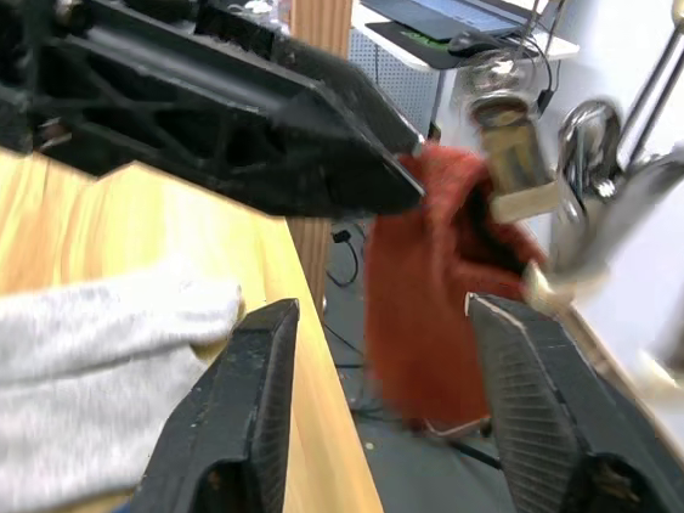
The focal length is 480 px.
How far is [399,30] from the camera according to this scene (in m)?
1.01

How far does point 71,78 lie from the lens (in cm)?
9.5

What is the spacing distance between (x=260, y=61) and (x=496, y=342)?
7.1 cm

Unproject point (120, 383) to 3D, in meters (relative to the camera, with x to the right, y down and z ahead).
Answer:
(-0.135, 0.077, 0.289)

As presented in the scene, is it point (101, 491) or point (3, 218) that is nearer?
point (101, 491)

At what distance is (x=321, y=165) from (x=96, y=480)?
23.1cm

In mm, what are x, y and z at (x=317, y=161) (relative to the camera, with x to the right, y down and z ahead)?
(-5, -19, 97)

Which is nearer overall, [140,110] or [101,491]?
[140,110]

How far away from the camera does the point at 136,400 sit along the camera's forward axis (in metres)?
0.28

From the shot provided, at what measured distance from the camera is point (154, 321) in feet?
1.06

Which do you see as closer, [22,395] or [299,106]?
[299,106]

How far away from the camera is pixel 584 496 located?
2.36 inches

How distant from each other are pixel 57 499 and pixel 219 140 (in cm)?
23.1

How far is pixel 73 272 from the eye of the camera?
377mm

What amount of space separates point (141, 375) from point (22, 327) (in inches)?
3.57

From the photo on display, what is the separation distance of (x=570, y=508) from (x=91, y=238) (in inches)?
16.95

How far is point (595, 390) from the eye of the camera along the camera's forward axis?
6.4 cm

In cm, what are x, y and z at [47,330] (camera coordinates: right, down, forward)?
(-19.6, 4.9, 31.6)

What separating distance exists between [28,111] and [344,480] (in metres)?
0.24

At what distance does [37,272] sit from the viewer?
0.38 metres

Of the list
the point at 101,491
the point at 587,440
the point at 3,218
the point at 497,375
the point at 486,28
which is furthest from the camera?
the point at 486,28

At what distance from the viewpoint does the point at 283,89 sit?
9.4 centimetres

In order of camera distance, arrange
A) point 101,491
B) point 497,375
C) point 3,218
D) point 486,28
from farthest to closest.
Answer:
point 486,28
point 3,218
point 101,491
point 497,375
